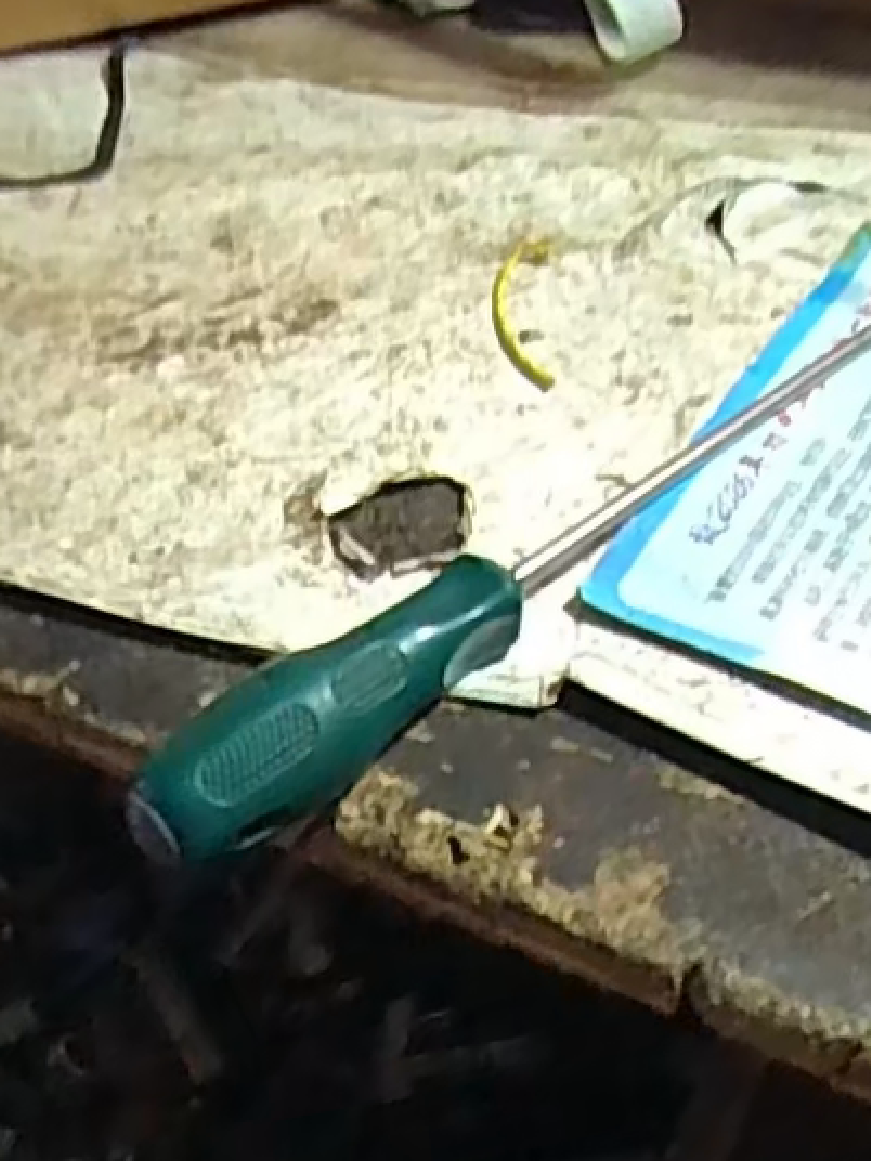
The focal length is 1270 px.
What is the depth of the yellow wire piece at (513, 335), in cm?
39.3
